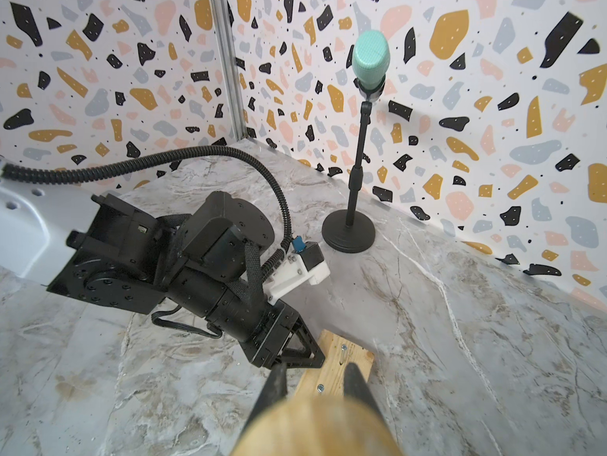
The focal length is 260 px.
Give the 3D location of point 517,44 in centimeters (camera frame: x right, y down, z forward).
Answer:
(32.0, -25.4, 37.7)

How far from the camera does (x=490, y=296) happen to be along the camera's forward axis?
457mm

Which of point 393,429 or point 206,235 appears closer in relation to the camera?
point 206,235

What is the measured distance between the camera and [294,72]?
66.2cm

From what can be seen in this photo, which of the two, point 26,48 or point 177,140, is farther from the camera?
point 177,140

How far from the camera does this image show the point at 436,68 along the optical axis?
459 mm

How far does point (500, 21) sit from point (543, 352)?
472mm

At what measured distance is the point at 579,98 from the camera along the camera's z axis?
0.360m

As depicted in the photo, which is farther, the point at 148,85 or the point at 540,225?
the point at 148,85

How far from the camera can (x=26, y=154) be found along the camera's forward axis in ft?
1.878

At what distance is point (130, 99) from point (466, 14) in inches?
28.57

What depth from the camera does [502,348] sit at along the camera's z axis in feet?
1.292

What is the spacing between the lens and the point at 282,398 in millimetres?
78

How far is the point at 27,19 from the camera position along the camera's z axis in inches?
19.69

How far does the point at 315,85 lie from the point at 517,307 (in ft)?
1.974

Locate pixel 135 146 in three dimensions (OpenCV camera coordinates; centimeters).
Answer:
(-44.0, -20.0, 71.5)

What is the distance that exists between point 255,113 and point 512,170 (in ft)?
2.258
